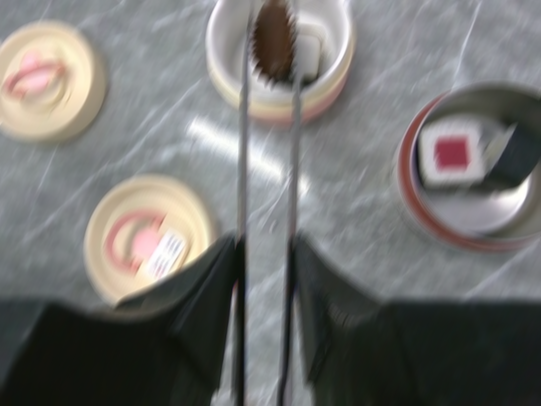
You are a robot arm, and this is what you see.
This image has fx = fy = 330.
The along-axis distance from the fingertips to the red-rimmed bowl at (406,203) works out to 7.5cm.
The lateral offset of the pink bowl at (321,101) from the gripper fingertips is 3.9cm to the right.
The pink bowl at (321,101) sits 25.5cm from the camera.
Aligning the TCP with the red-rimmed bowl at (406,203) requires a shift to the right.
